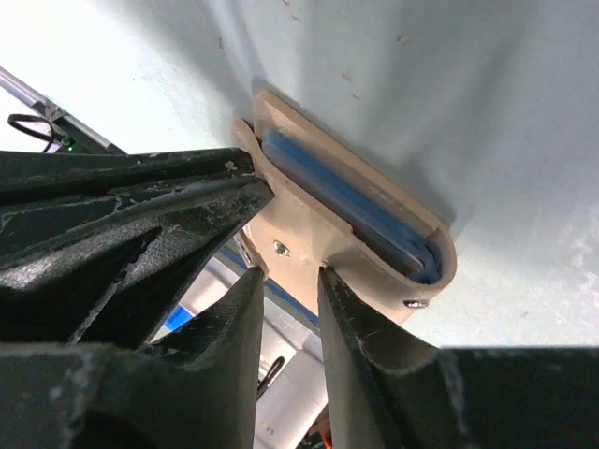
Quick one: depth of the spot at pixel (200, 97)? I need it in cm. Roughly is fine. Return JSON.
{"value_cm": 14}
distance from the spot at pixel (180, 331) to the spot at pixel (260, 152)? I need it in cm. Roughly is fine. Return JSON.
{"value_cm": 6}
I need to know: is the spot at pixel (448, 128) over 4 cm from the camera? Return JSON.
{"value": true}
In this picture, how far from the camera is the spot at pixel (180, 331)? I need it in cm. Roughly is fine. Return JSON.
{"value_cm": 9}
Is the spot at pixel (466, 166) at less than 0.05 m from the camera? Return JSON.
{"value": false}
